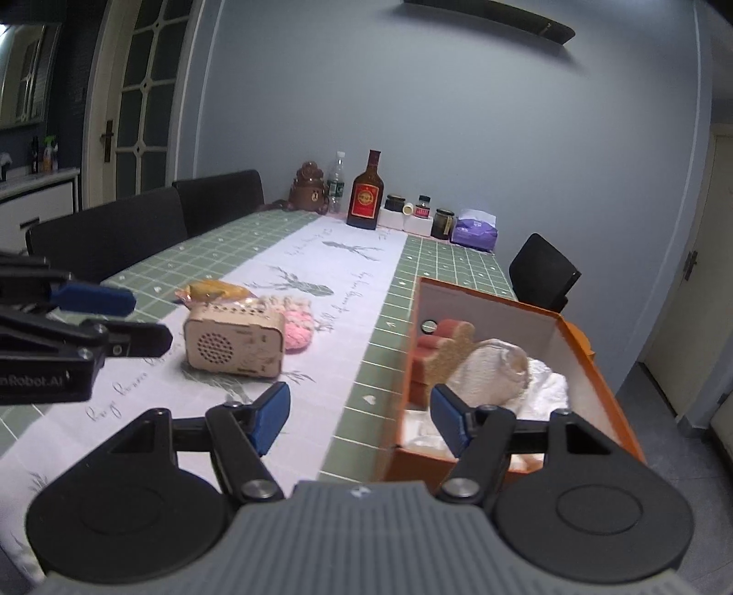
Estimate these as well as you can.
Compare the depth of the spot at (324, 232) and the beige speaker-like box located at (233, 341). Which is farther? the spot at (324, 232)
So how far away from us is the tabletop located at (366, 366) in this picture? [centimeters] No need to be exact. 45 centimeters
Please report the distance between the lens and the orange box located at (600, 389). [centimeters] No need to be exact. 28 centimeters
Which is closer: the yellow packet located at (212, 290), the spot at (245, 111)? the yellow packet located at (212, 290)
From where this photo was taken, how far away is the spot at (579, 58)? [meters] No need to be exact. 0.80 meters
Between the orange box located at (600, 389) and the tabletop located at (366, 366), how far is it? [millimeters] 292 millimeters
